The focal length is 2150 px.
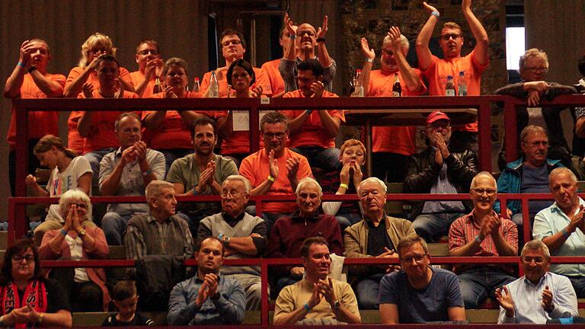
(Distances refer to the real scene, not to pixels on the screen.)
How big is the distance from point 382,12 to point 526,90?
8800mm

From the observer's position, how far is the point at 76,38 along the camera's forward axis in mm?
23312

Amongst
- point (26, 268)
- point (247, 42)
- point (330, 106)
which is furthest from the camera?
point (247, 42)

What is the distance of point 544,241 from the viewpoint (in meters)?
13.5

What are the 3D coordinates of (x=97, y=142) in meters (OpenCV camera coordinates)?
(-1.42, -0.16, 15.64)

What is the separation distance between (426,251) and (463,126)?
3.84 metres

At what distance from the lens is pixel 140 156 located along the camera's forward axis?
1412 cm

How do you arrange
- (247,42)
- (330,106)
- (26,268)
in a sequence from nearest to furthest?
(26,268) → (330,106) → (247,42)

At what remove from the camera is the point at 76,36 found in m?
23.3

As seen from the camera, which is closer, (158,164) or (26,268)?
(26,268)

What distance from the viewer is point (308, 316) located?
12578 mm

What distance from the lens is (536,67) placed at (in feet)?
50.8

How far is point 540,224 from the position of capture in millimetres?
13742

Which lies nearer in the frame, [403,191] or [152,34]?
[403,191]

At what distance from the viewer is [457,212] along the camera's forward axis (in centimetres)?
1469

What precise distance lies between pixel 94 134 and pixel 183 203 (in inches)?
58.9

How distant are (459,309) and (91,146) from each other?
13.7 ft

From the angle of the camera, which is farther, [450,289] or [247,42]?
[247,42]

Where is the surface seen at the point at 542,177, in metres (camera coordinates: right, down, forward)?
(1.69, 0.09, 14.59)

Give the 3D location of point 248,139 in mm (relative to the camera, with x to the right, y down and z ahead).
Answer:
(-318, -180, 15648)

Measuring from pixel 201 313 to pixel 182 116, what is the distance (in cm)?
313

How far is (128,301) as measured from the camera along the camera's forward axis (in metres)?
12.4

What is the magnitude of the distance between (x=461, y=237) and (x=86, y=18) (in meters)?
10.4
